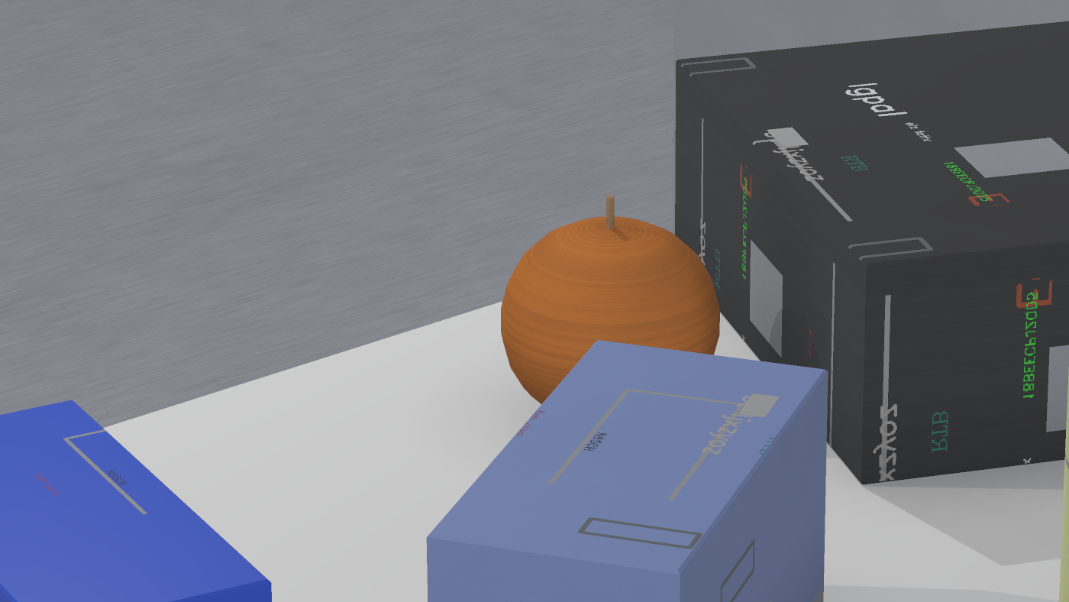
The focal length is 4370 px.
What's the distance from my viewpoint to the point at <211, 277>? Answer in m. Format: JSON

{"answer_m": 3.68}

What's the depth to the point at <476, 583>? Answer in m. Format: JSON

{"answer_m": 1.12}

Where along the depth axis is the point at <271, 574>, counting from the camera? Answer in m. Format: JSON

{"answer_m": 1.27}

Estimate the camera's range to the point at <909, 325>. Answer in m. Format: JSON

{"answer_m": 1.31}

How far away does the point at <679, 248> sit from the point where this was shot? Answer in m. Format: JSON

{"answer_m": 1.35}

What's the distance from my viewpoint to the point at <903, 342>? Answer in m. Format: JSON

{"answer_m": 1.31}

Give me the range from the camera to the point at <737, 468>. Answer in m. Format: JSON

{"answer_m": 1.16}

